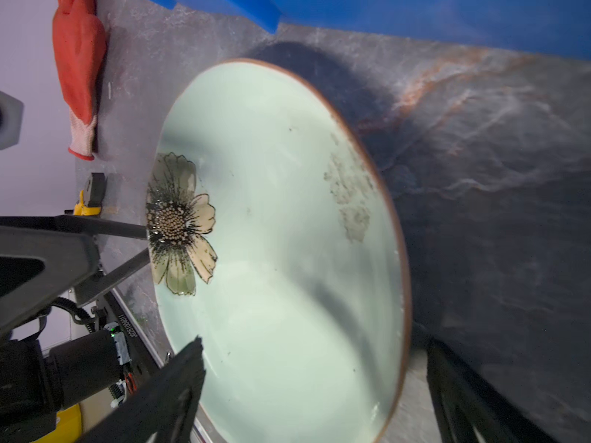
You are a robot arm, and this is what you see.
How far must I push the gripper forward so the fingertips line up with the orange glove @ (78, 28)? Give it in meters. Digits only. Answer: 0.274
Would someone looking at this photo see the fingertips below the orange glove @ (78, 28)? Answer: yes
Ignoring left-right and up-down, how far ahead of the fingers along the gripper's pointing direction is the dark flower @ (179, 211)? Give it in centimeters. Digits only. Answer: 10.4
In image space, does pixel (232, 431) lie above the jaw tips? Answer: no
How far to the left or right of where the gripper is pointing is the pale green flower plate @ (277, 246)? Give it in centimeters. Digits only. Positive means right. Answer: -1.8
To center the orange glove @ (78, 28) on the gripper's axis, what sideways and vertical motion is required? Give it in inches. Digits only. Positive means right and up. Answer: -10.2, 5.3
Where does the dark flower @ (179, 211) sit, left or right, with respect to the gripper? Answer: left
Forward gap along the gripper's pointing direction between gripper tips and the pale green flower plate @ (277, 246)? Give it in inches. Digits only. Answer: 1.9
